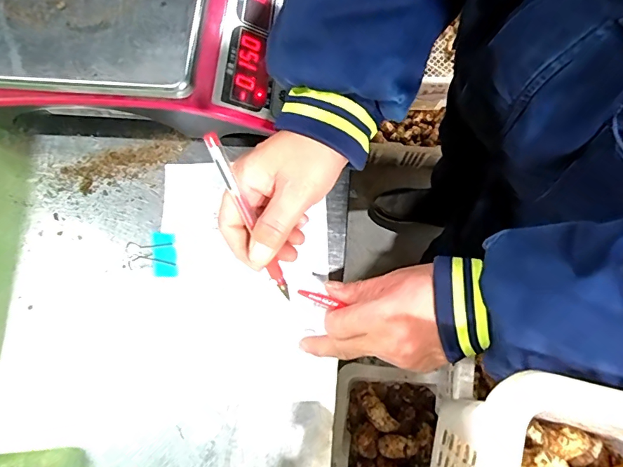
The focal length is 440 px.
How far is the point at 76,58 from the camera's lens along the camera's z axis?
1.076 ft

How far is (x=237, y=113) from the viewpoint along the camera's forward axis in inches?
14.04

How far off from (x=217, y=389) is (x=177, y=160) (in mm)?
212

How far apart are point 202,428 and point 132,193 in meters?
0.217

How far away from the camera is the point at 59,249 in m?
0.399

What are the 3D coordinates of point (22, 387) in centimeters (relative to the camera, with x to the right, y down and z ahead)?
(-23.8, 12.7, 36.4)

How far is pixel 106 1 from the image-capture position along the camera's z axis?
339 mm

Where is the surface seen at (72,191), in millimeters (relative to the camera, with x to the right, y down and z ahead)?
(-224, -39, 413)

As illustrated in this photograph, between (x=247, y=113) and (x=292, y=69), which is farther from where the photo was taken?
(x=247, y=113)

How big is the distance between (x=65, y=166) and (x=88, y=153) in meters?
0.024

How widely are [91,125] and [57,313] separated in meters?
0.176

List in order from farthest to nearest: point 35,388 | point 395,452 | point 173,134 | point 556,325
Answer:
point 395,452 > point 173,134 > point 35,388 > point 556,325

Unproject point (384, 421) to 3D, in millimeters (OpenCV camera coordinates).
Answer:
(89, 230, 539)

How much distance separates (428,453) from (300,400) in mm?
253

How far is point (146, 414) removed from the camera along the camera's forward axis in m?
0.357

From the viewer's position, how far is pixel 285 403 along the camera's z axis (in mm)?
362

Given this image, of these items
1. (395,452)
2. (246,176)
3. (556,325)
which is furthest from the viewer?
(395,452)

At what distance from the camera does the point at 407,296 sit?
29.3cm

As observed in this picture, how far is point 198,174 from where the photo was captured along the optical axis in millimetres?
410

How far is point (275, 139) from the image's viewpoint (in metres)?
0.296

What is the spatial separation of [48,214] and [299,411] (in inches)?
11.29

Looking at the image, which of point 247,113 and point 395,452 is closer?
point 247,113

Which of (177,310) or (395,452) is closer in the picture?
(177,310)
